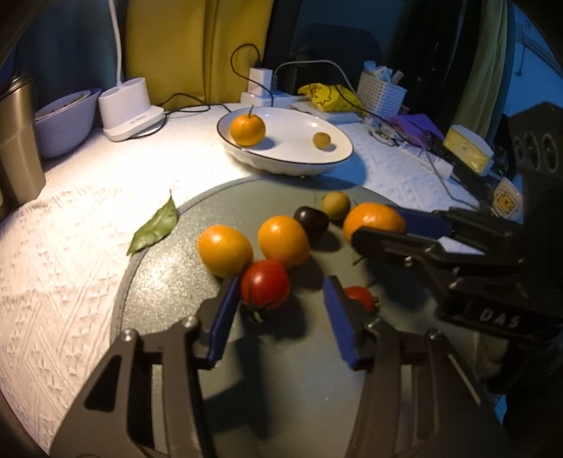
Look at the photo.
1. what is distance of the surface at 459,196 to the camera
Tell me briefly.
Measured from the camera, the surface at 459,196 is 30.3 centimeters away.
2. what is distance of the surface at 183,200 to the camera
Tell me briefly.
Measured from the camera, the surface at 183,200 is 18.2 centimeters away.
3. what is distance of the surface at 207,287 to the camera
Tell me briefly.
Measured from the camera, the surface at 207,287 is 13.2 centimeters away.
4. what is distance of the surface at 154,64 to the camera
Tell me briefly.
Measured from the camera, the surface at 154,64 is 24.8 centimeters away.
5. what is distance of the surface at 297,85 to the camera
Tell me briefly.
Measured from the camera, the surface at 297,85 is 38.8 centimeters away.
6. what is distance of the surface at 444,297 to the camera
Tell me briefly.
Measured from the camera, the surface at 444,297 is 6.4 centimeters away.
